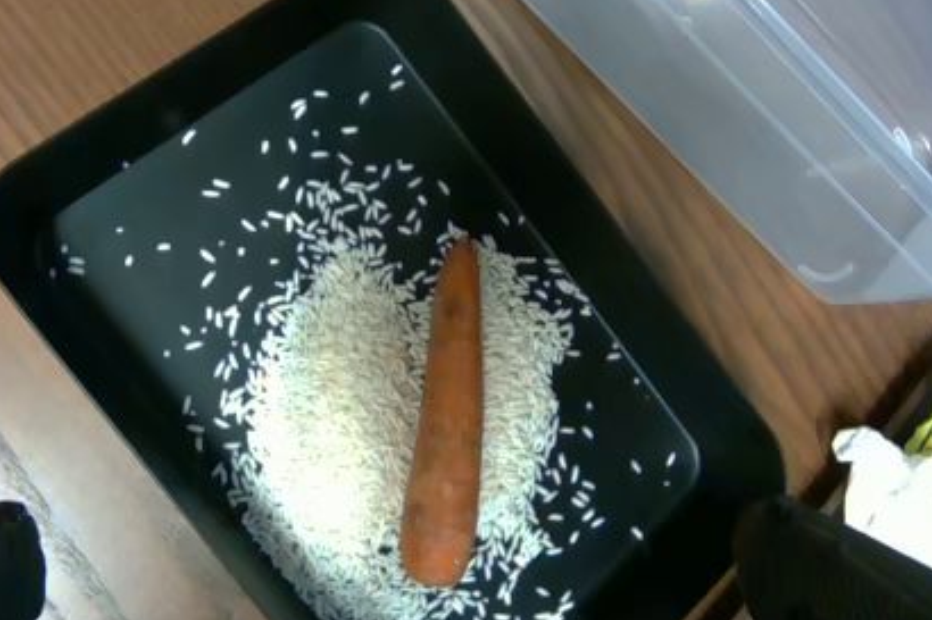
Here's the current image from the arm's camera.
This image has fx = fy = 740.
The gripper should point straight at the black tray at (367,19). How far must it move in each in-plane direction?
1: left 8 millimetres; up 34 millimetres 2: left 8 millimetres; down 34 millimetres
1
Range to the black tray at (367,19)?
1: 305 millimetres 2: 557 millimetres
1
